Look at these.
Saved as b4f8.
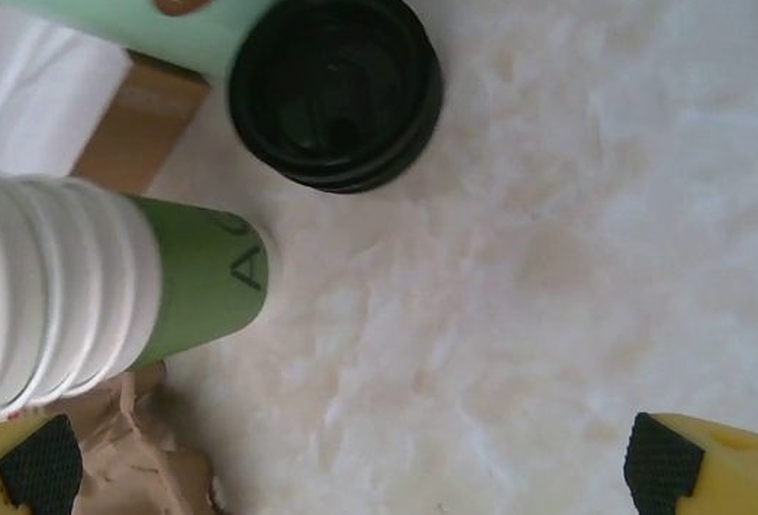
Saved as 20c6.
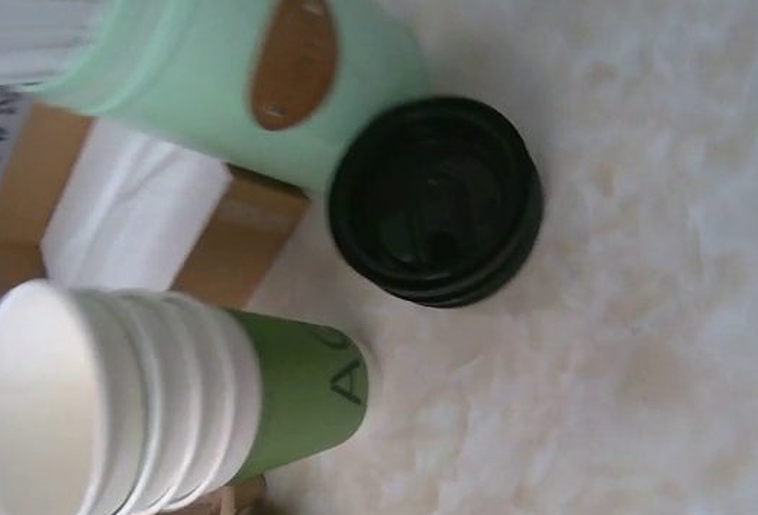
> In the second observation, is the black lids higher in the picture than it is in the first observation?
no
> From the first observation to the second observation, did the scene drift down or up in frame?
down
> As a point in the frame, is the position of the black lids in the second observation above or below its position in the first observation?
below
